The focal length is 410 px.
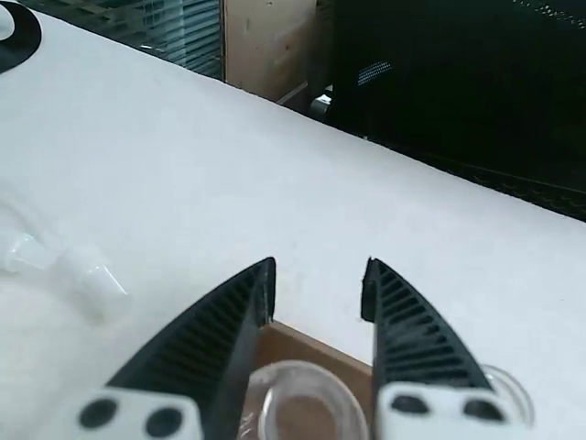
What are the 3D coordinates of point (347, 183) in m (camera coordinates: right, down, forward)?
(0.036, -0.029, 0.328)

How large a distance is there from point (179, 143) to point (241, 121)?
0.204 feet

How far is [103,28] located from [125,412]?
33.81 inches

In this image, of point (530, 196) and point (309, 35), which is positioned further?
point (309, 35)

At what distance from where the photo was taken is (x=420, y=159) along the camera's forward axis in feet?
1.779

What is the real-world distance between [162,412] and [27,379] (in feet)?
0.547

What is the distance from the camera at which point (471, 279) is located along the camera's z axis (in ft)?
0.896

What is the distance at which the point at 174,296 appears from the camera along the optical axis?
23.7 centimetres

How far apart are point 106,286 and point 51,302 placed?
0.028m

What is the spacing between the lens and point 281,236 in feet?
0.916

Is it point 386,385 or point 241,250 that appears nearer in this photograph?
point 386,385

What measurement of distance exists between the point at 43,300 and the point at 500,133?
0.465 meters

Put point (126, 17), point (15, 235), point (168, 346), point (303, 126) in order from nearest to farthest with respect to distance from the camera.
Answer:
point (168, 346) → point (15, 235) → point (303, 126) → point (126, 17)

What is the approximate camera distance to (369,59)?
50.7 cm

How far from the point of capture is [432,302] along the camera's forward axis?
256 mm

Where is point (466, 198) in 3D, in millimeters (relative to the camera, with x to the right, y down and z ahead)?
(132, -18, 333)

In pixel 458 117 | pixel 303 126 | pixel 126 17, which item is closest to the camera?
pixel 303 126

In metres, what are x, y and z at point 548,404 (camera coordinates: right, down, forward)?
(0.130, 0.097, 0.218)

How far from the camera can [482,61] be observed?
0.419m

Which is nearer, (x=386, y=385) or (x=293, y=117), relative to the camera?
(x=386, y=385)

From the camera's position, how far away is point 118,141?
1.089 feet

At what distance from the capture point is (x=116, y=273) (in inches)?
9.57

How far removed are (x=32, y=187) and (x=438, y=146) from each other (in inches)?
17.31
